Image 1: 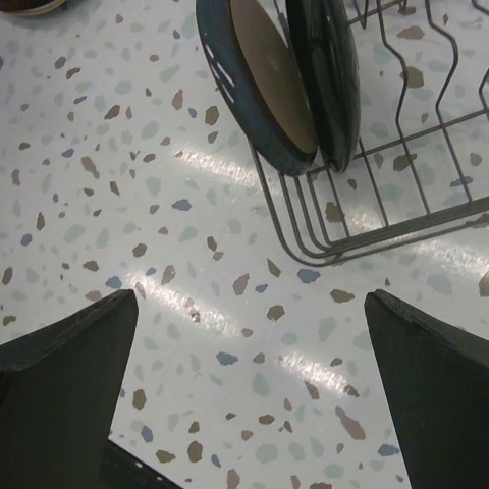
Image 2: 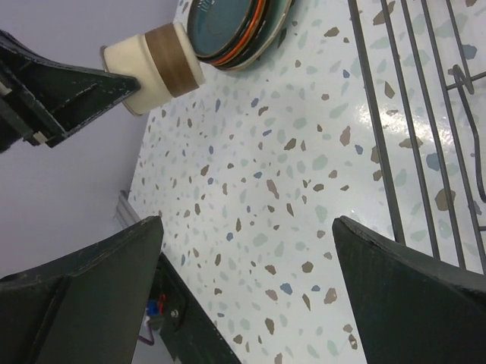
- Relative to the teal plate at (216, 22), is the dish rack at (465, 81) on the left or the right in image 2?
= right
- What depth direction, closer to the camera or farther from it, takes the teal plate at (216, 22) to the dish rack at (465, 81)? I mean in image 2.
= closer
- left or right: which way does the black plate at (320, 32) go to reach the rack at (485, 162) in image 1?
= right
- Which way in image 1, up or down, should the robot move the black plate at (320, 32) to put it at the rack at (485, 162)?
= down
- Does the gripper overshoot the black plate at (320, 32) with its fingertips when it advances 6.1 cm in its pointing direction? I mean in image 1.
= no
